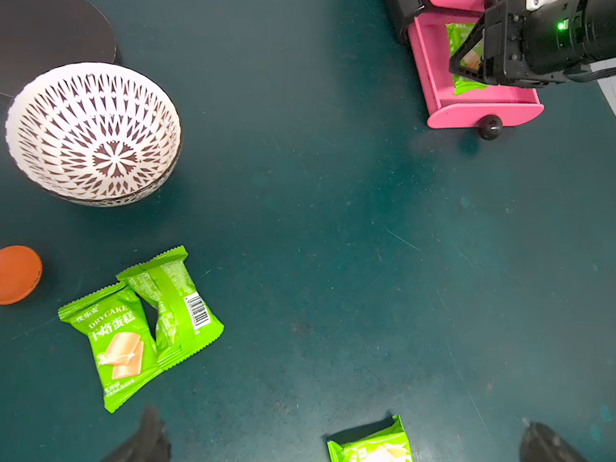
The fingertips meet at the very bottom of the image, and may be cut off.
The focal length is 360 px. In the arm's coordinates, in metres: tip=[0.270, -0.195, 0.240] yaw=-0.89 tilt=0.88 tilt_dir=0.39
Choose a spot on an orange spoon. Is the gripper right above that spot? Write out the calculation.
Orange spoon: at (9, 274)
Going straight down, the gripper lands at: (259, 403)
Gap right in the picture ≈ -0.189 m
Gap up in the picture ≈ 0.084 m
Picture right, in the arm's axes = (cos(yaw), sin(yaw)) = (cos(-0.89), sin(-0.89)) = (0.629, -0.777)
Picture up, in the arm's axes = (-sin(yaw), cos(yaw)) = (0.777, 0.629)
Move = gap right × picture right + gap up × picture up = -0.189 × (0.629, -0.777) + 0.084 × (0.777, 0.629) = (-0.054, 0.200) m
New position = tip + move = (0.270, -0.195) + (-0.054, 0.200) = (0.216, 0.005) m
Length of the move = √((-0.054)² + 0.200²) = 0.207 m
Lined up (within 0.02 m)? 0.207 ≥ 0.02, so no
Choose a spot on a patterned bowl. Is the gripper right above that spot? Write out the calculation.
Patterned bowl: at (93, 120)
Going straight down, the gripper lands at: (259, 403)
Gap right in the picture ≈ -0.160 m
Gap up in the picture ≈ 0.212 m
Picture right, in the arm's axes = (cos(yaw), sin(yaw)) = (cos(-0.89), sin(-0.89)) = (0.629, -0.777)
Picture up, in the arm's axes = (-sin(yaw), cos(yaw)) = (0.777, 0.629)
Move = gap right × picture right + gap up × picture up = -0.160 × (0.629, -0.777) + 0.212 × (0.777, 0.629) = (0.064, 0.258) m
New position = tip + move = (0.270, -0.195) + (0.064, 0.258) = (0.334, 0.063) m
Length of the move = √(0.064² + 0.258²) = 0.266 m
Lined up (within 0.02 m)? 0.266 ≥ 0.02, so no
